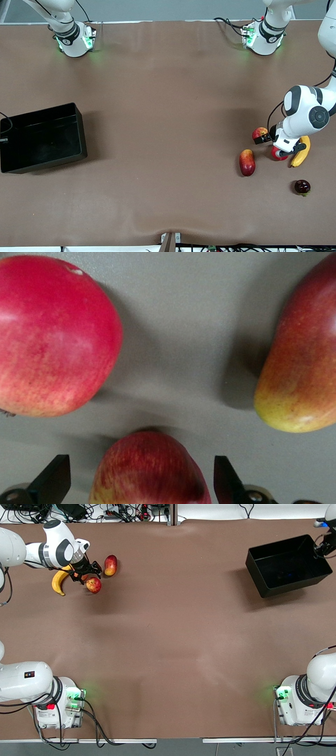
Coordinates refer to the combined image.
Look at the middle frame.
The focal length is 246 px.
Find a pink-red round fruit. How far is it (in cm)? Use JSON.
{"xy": [36, 336], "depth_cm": 9.3}
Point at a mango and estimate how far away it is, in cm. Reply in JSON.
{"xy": [313, 349], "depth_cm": 12.6}
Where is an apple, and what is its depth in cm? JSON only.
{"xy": [150, 481], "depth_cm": 12.7}
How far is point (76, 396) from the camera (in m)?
0.11
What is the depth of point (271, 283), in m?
0.16
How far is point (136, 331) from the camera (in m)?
0.17
